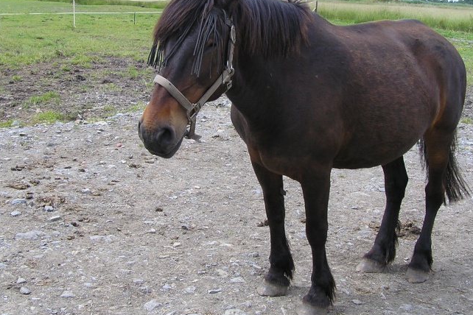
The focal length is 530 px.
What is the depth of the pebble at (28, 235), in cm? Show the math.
Edges: (15, 234), (45, 234)
Physical size: about 24.6 cm
Size in pixels = 45 - 15 = 30 px
Distance from the camera = focal length * physical size / size in pixels = 530 * 24.6 / 30 = 434.6 cm
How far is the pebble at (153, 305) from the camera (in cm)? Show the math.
Edges: (144, 309), (159, 302)
Physical size: about 10.7 cm
Size in pixels = sqrt((159 - 144)^2 + (309 - 302)^2) = 17 px
Distance from the camera = focal length * physical size / size in pixels = 530 * 10.7 / 17 = 333.6 cm
